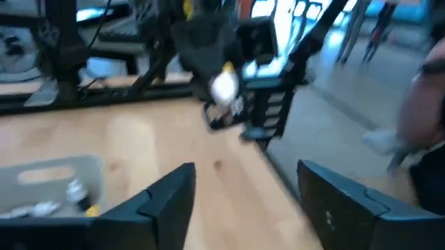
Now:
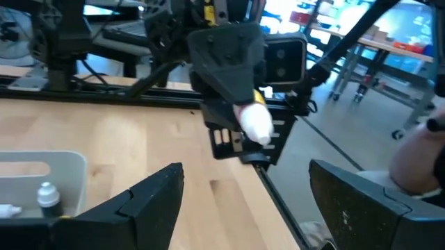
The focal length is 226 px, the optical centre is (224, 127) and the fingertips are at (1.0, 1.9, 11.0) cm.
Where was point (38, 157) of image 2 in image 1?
[63, 163]
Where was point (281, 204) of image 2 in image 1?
[283, 177]
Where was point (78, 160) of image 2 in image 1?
[95, 163]
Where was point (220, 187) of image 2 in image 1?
[224, 166]
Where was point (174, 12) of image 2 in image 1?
[159, 14]
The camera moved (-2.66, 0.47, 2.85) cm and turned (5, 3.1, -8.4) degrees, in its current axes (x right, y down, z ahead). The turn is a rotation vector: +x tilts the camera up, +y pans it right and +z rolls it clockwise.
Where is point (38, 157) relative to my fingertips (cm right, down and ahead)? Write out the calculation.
Match in image 1: (63, 163)
Lens distortion: small
With the camera's turn undone = (63, 163) rotated by (-5, -3.1, 8.4) degrees = (36, 159)
Disparity in x = 36 - 38 = -2 px, too small to triangulate
Estimated depth: about 22.7 cm
Right of the camera: about -18.9 cm
Down from the camera: about 3.0 cm
From the fingertips = (right, down, depth) - fingertips = (-18.9, 3.0, 22.7) - (1.0, 1.9, 11.0) = (-19.9, 1.1, 11.7) cm
Between the fingers? no
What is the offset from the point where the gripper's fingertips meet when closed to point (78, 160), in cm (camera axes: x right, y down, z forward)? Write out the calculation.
Match in image 1: (95, 163)
Lens distortion: small
With the camera's turn undone = (95, 163) rotated by (-5, -3.1, 8.4) degrees = (71, 164)
Disparity in x = 71 - 78 = -7 px, too small to triangulate
Estimated depth: about 23.4 cm
Right of the camera = (x - centre x) * depth / focal length = (78 - 224) * 23.4 / 226 = -15.1 cm
Down from the camera = (y - centre y) * depth / focal length = (160 - 127) * 23.4 / 226 = 3.4 cm
From the fingertips = (right, down, depth) - fingertips = (-15.1, 3.4, 23.4) - (1.0, 1.9, 11.0) = (-16.1, 1.5, 12.4) cm
Between the fingers? no
